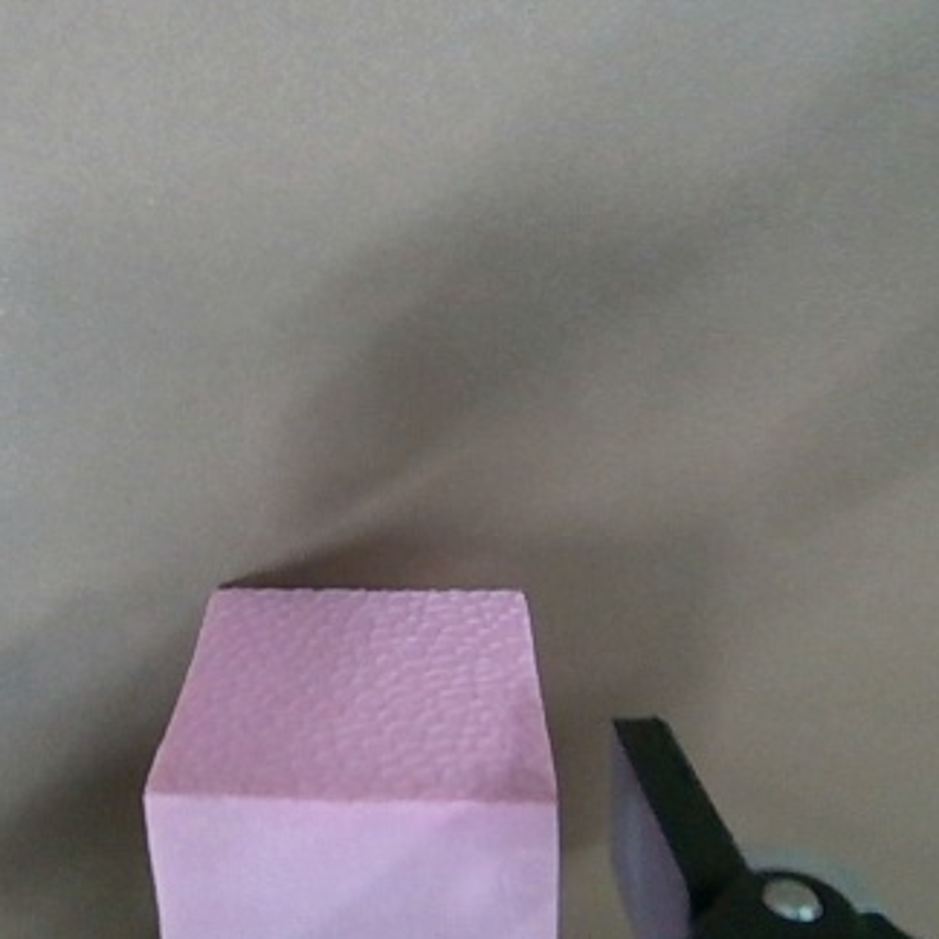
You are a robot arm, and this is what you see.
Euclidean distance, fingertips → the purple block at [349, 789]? Distance is 1.6 centimetres.
